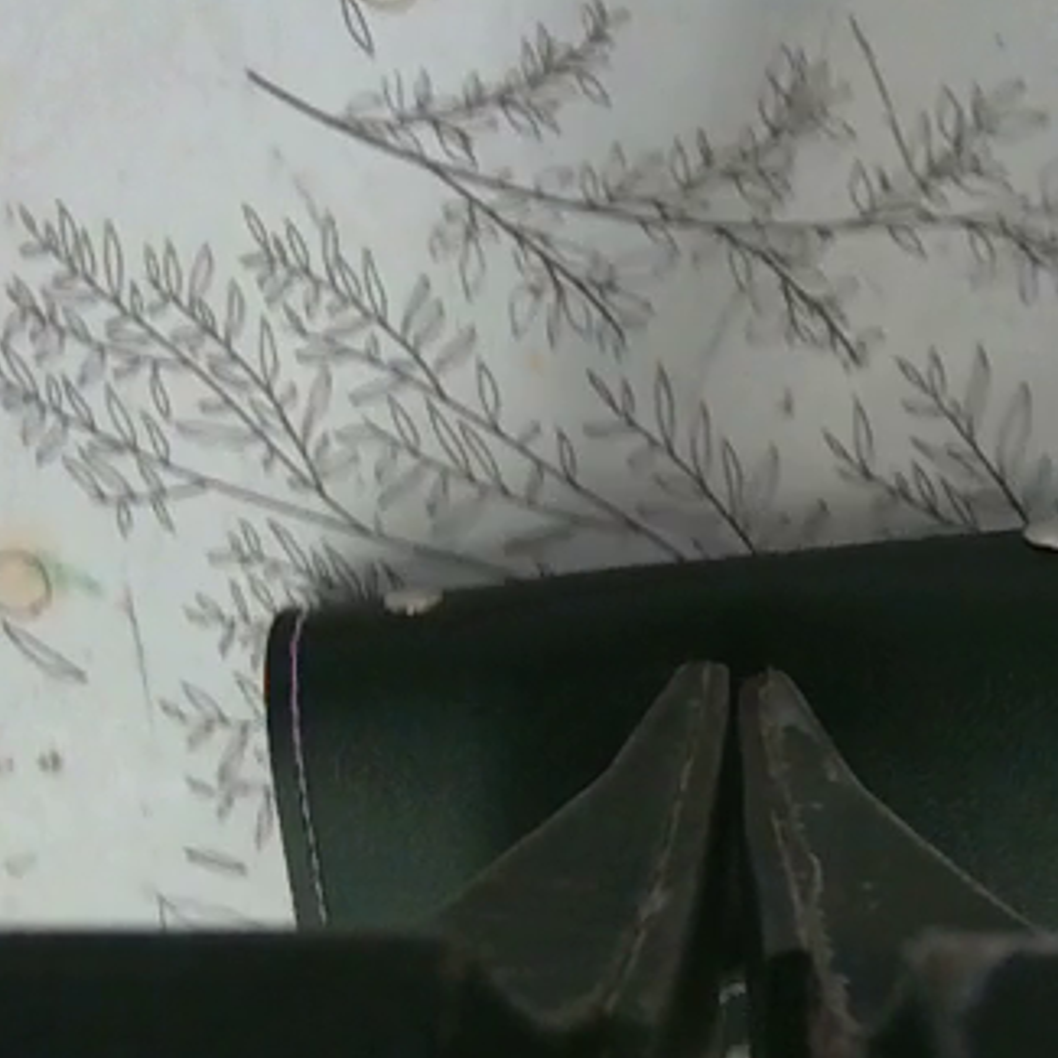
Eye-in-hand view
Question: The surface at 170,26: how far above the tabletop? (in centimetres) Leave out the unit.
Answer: 0

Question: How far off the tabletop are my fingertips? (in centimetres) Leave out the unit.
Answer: 2

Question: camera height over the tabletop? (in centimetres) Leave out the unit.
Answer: 16

